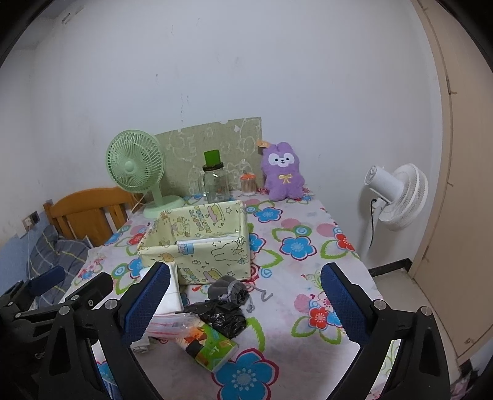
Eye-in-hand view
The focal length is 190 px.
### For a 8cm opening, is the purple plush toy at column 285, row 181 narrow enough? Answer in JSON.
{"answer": false}

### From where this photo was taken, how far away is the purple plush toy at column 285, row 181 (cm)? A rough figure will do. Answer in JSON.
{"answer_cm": 60}

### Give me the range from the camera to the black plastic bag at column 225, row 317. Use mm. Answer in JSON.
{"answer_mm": 235}

